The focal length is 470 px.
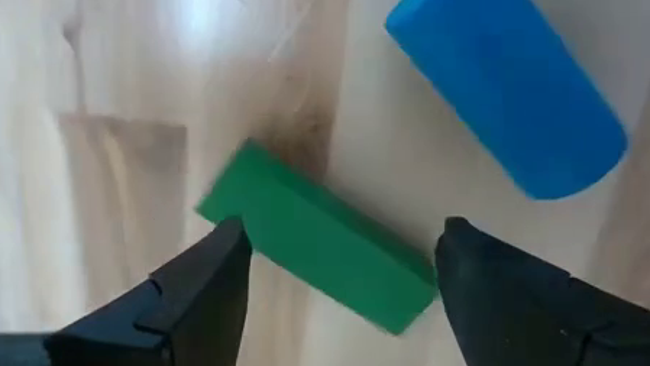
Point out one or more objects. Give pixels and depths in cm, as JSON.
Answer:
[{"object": "blue cylinder", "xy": [505, 70], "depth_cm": 10.9}, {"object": "flat green block", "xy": [316, 237], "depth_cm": 14.0}]

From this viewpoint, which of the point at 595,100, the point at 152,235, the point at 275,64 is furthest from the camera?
the point at 152,235

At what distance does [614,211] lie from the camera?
0.15m

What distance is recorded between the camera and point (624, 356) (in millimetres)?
55

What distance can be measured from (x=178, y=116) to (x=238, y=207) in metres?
0.03

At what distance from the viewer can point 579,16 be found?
0.418 ft

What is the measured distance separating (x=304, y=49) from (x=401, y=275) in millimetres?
73

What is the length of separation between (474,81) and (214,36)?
0.07 m

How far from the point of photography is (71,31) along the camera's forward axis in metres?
0.13

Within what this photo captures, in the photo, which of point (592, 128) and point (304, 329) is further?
point (304, 329)

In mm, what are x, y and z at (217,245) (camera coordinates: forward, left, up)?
(88, 20, -12)

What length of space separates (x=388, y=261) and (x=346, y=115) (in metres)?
0.04

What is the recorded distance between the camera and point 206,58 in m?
0.13

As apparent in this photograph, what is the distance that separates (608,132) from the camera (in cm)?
11.4

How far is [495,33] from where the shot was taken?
106mm

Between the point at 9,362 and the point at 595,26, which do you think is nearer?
the point at 9,362

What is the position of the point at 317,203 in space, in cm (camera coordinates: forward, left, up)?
(13.8, 0.2, -0.6)

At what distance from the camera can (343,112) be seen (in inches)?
5.41
